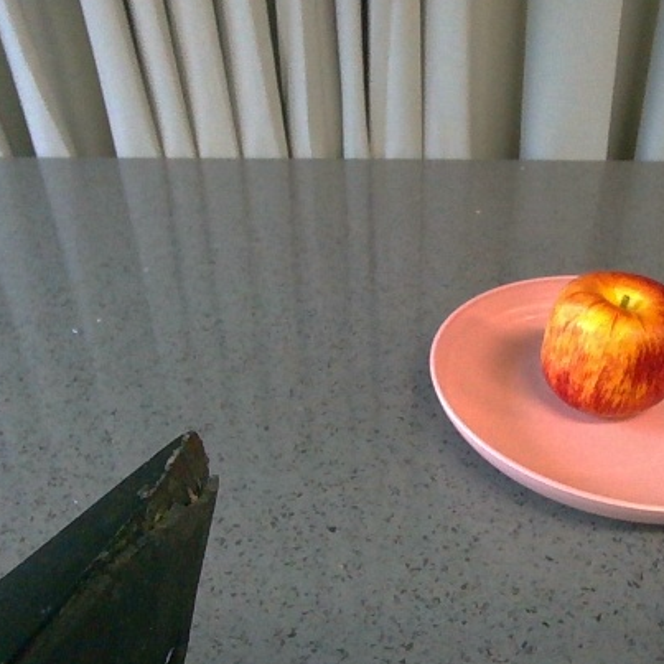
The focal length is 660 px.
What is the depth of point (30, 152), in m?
0.747
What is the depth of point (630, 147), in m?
0.750
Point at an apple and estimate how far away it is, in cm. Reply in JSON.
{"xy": [617, 327], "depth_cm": 30.0}
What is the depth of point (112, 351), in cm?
39.6
